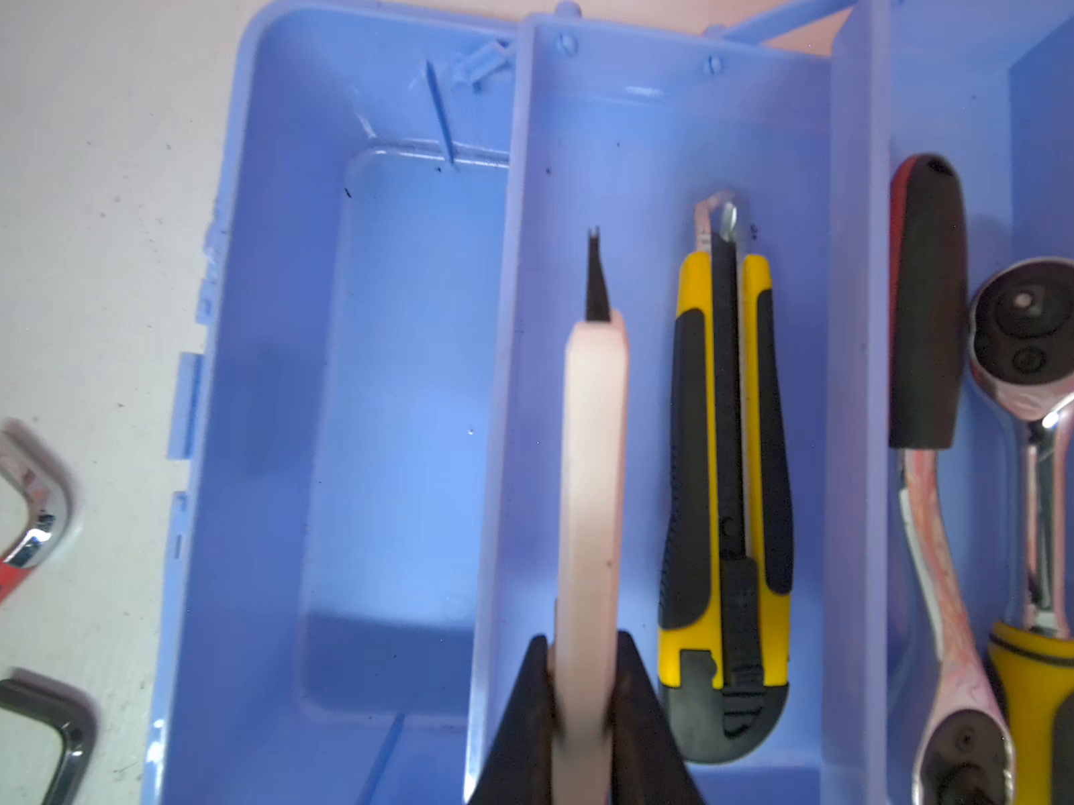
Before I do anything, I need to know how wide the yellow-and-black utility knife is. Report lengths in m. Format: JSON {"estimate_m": 0.036}
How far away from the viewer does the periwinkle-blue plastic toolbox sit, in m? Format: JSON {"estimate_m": 0.215}
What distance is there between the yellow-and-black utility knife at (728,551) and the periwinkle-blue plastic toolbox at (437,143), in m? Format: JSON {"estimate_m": 0.209}
